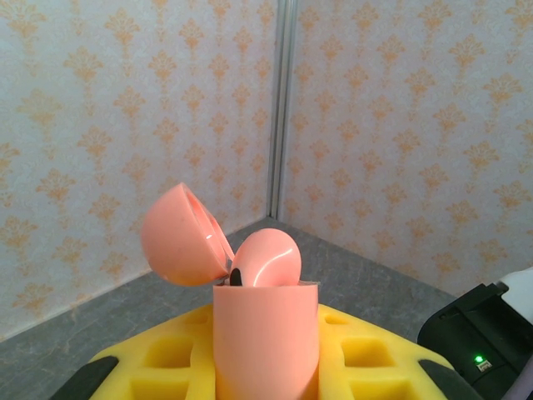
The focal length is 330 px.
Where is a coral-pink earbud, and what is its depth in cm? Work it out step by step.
Location: (267, 260)
Opposite edges: (235, 257), (300, 257)
Apparent span = 300 - 235 = 65 px
Actual span: about 1.5 cm
Depth = focal length * actual span / apparent span = 330 * 1.5 / 65 = 7.6 cm
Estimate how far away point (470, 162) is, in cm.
63.9
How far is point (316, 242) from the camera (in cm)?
84.0
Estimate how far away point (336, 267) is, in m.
0.745
